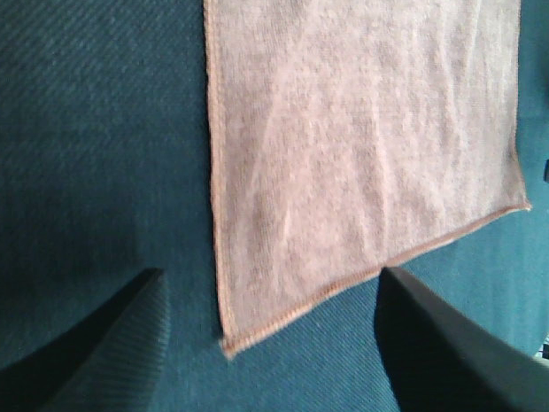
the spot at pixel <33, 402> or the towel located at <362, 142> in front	The spot at pixel <33, 402>.
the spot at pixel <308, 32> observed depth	18.0 centimeters.
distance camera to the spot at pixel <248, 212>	16.8 centimeters.
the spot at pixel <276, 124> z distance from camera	17.3 centimeters.
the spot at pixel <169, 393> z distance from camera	15.4 centimeters.
